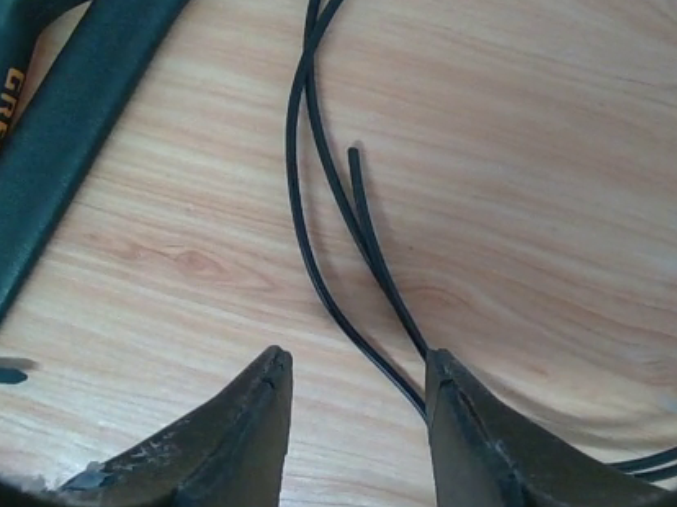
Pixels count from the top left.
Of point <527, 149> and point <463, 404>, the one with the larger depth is point <527, 149>.
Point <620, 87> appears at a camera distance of 147 mm.
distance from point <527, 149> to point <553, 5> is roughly 33 mm
